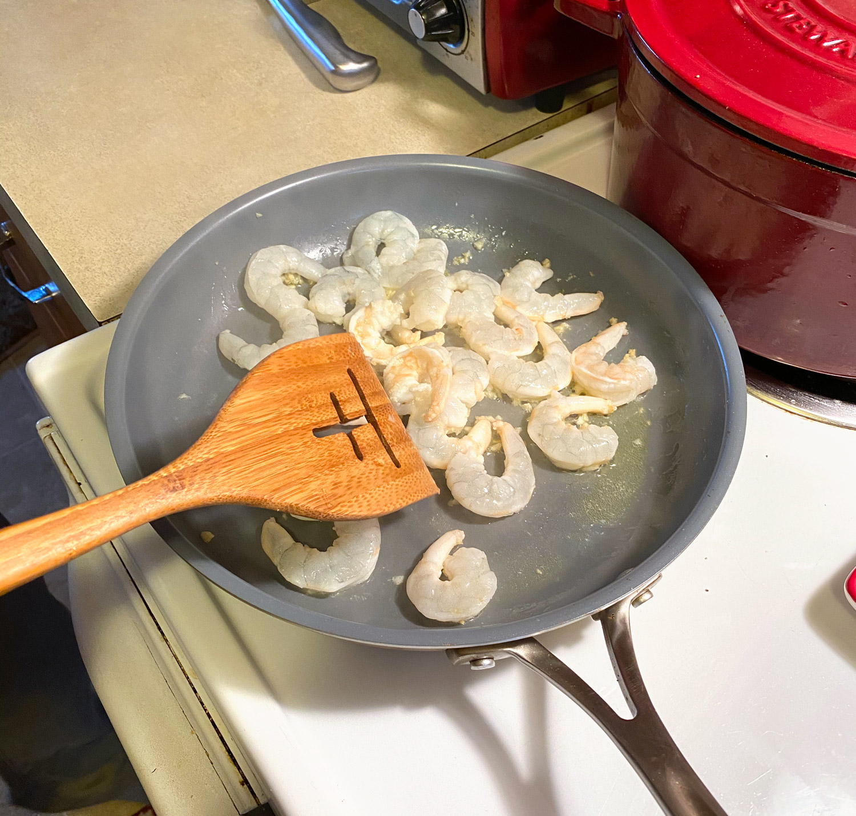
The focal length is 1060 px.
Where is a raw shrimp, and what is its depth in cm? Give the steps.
Location: (327, 561)
Edge pixels: (268, 557), (376, 554)
Size in pixels = √((376 - 268)² + (557 - 554)²) = 108 px
True size ≈ 5.2 cm
Depth = focal length × true size / size in pixels = 1060 × 5.2 / 108 = 51.0 cm
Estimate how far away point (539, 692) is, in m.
0.500
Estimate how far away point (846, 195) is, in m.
0.463
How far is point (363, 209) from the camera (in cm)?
64.3
